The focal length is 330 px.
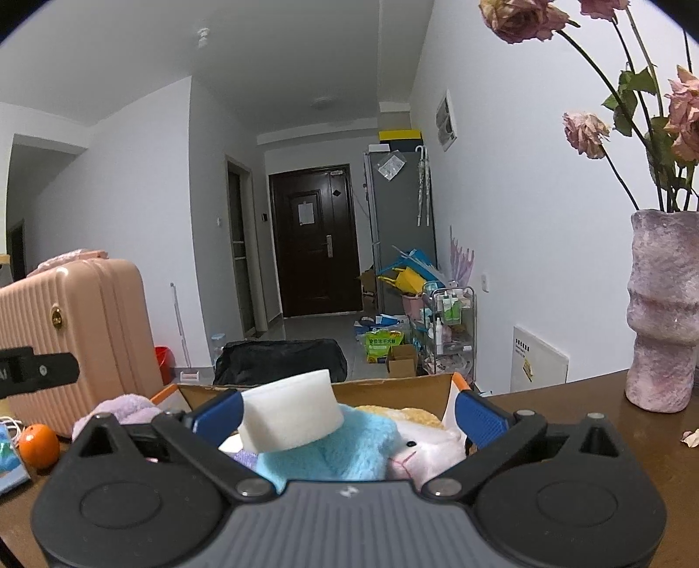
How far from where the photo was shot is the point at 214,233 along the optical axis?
9.001ft

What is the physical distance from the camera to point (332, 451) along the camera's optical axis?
168 millimetres

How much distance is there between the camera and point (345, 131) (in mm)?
3875

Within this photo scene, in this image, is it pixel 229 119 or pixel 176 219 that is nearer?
pixel 176 219

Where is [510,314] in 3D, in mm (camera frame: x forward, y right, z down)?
(1276, 686, -5)

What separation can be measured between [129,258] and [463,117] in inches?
110.39

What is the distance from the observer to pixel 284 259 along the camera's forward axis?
453.9 centimetres

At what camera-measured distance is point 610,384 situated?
0.345m

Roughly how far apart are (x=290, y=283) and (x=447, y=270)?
2761mm

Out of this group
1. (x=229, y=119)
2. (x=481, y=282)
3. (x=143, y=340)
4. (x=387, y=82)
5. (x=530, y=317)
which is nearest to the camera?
(x=143, y=340)

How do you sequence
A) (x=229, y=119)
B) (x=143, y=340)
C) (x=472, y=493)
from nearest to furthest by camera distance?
(x=472, y=493) < (x=143, y=340) < (x=229, y=119)

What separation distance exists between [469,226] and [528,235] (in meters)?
0.734

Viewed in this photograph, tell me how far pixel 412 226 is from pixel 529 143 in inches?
72.21

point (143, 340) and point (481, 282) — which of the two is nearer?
point (143, 340)

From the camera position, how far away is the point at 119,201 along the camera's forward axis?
7.448 feet

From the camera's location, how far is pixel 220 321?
282.6 cm

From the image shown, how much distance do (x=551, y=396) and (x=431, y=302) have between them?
4.983 feet

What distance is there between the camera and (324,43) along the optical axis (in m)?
1.968

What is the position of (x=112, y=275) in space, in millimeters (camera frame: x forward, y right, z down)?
(321, -293, -50)

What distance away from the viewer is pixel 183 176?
2232 millimetres

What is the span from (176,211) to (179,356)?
124.7 cm

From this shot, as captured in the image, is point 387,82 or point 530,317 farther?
point 387,82

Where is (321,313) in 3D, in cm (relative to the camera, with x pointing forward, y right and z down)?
(470.2, -42.2, -2.7)
